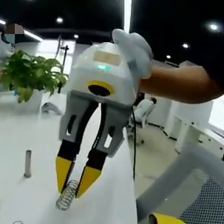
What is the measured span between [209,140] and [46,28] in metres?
5.327

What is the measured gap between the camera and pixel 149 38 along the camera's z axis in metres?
4.150

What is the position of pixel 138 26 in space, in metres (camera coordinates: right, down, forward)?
(0.807, -2.280, 3.679)

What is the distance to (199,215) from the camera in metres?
0.174

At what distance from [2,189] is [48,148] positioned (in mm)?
212

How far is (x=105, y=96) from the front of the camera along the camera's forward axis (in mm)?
162

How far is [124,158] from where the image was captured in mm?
470

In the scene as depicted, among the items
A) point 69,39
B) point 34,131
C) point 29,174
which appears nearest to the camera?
point 29,174

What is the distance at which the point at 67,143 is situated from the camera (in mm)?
183

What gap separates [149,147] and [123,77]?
11.027 ft

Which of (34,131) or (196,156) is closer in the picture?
(196,156)

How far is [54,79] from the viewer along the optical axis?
779 millimetres

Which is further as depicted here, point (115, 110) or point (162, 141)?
point (162, 141)

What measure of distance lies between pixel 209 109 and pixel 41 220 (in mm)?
5050

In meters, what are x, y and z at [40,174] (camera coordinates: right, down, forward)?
(-0.146, 0.126, 0.278)

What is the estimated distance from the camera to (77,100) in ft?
0.632

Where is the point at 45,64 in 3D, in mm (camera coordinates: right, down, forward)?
(-317, -250, 712)

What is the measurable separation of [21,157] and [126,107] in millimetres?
285

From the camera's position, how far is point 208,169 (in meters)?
0.219

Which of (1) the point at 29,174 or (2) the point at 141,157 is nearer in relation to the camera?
(1) the point at 29,174

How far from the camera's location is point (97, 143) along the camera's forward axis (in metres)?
0.188

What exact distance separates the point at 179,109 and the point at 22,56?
454.5 centimetres

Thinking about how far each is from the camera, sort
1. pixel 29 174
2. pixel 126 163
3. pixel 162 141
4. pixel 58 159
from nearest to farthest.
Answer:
pixel 58 159 → pixel 29 174 → pixel 126 163 → pixel 162 141
